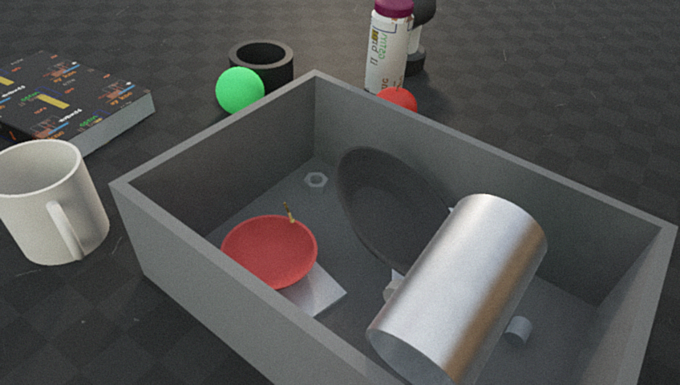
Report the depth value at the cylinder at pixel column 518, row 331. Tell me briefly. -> 397 mm from the camera.
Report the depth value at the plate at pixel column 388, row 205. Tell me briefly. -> 418 mm from the camera.
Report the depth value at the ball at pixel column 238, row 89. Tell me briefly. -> 604 mm from the camera.
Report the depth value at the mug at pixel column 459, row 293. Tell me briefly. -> 253 mm from the camera.
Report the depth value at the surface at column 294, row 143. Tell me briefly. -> 538 mm from the camera.
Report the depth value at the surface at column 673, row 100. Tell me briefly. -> 758 mm from the camera.
